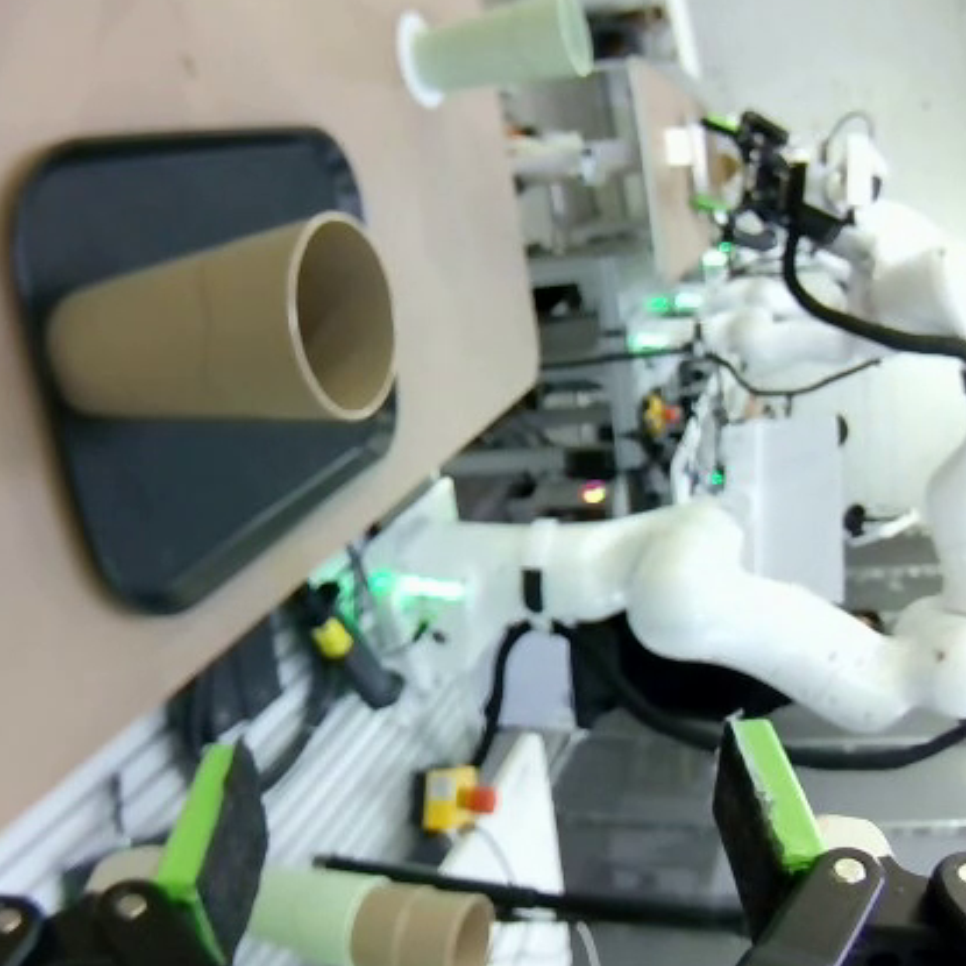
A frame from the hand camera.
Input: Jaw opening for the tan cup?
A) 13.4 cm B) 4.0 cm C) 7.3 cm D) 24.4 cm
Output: C
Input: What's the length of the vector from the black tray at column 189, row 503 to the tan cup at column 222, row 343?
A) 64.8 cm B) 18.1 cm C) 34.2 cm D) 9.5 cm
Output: B
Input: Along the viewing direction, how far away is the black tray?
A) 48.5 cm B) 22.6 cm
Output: A
